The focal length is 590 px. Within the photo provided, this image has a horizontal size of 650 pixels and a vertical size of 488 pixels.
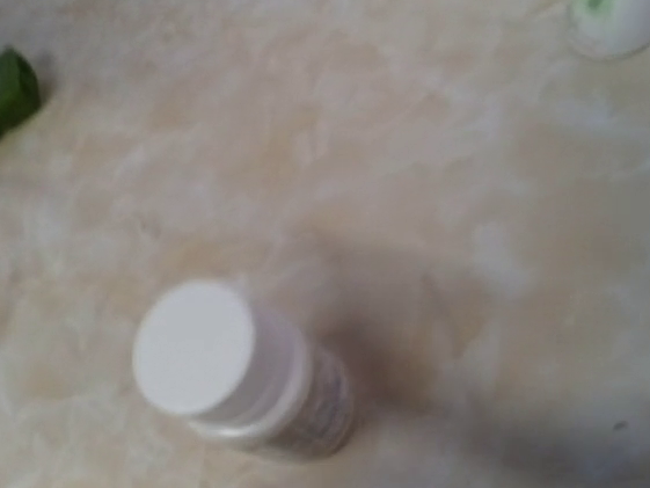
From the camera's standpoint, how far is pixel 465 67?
0.654 ft

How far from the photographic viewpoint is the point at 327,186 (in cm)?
19.6

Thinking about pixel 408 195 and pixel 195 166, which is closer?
pixel 408 195

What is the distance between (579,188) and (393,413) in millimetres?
84

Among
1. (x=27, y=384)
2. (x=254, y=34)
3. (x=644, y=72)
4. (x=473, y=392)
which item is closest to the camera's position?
(x=473, y=392)

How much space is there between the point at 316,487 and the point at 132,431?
0.064 m

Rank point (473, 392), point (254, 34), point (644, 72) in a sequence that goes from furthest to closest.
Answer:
point (254, 34), point (644, 72), point (473, 392)

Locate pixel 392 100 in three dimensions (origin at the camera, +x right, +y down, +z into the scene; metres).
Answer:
(0.024, -0.050, 0.203)

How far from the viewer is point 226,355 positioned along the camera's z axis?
0.110m

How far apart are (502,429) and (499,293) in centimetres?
3.7

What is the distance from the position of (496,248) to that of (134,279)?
0.124 metres

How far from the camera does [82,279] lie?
0.702 ft

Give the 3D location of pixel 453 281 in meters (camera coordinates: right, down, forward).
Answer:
(0.036, 0.011, 0.166)

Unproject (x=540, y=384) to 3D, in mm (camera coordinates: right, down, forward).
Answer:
(55, 36, 145)

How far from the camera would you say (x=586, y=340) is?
14.5 centimetres

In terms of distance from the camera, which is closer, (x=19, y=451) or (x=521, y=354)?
(x=521, y=354)

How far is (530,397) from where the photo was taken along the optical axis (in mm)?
144

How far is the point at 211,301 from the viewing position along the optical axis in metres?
0.117

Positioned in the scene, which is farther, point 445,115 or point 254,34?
point 254,34

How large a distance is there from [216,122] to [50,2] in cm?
19.7

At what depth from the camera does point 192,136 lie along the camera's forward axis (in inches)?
9.03

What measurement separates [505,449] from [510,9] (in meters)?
0.154

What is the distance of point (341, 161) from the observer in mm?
198
